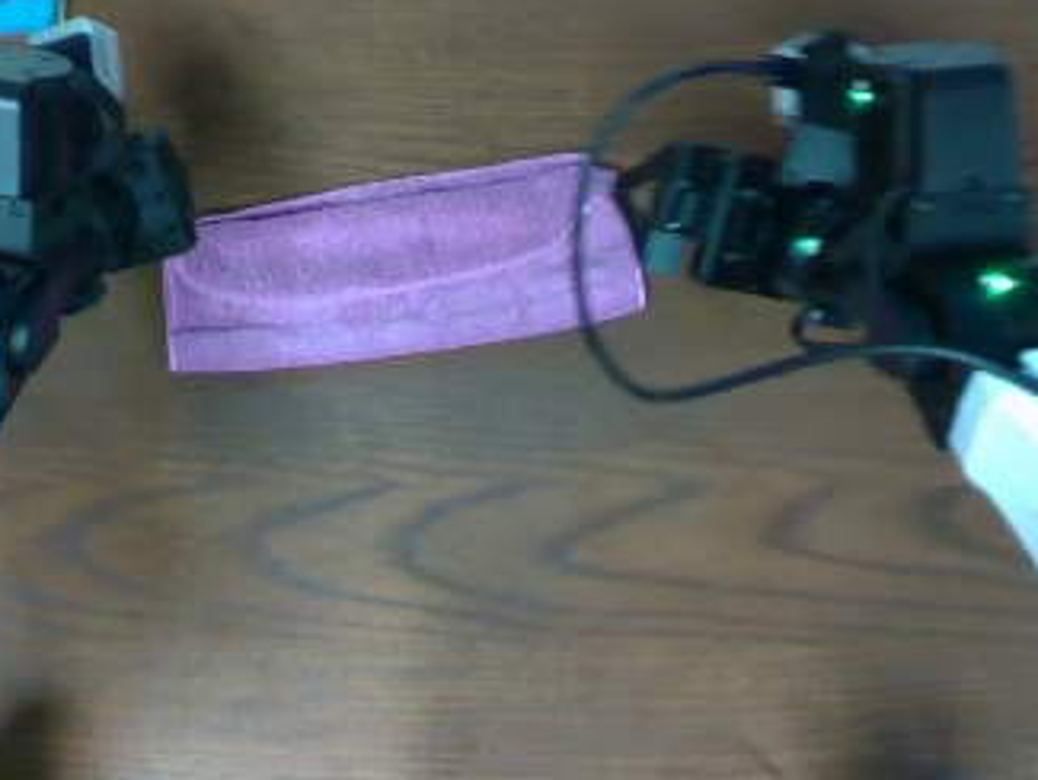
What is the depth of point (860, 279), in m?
0.647
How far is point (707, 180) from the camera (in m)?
0.715
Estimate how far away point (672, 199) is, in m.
0.713
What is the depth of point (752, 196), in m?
0.703
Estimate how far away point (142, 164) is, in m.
0.749
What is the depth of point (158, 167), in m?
0.746
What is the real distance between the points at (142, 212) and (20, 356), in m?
0.162
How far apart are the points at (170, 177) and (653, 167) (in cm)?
24.8
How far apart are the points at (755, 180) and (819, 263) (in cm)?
5.5
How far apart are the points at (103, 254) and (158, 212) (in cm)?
4.0
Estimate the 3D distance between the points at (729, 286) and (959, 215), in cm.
13.4
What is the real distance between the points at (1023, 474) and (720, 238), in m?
0.212
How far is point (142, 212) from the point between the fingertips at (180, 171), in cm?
10.3
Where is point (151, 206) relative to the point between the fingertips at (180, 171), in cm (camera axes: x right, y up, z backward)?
-0.2, -2.8, 10.1
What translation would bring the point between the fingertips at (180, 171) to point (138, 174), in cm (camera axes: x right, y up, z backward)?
-0.8, -1.1, 10.5
